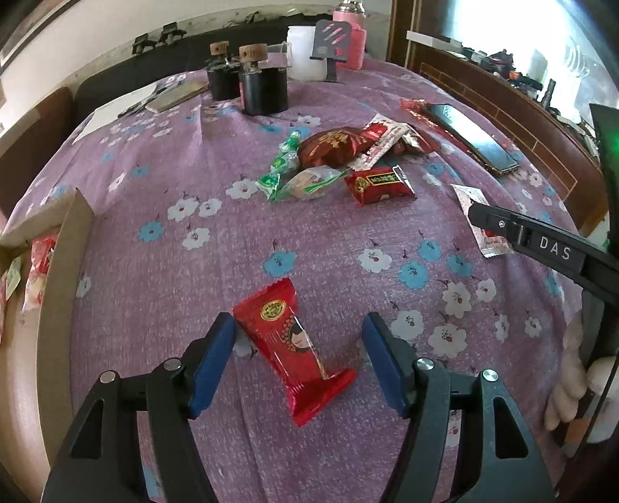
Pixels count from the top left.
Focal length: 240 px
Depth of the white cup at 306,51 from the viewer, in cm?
29.0 centimeters
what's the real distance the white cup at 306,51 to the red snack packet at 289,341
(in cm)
40.9 centimeters
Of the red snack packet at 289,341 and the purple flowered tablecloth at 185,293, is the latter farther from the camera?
yes
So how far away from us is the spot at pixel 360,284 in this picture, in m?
0.139 meters
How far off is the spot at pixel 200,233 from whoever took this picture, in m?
0.155 meters
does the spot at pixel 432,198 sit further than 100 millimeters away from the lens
yes
